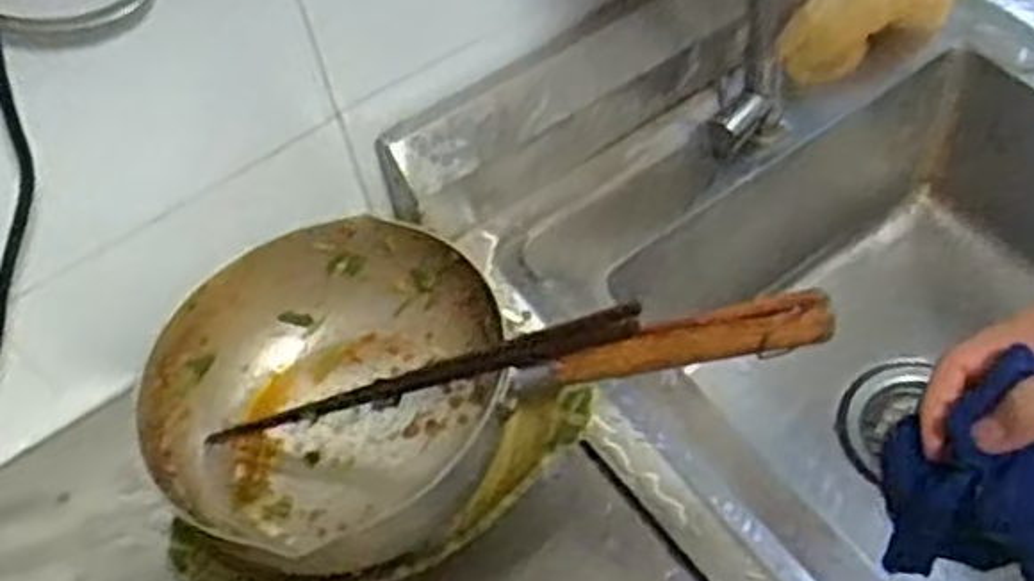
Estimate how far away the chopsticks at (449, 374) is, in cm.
63.7
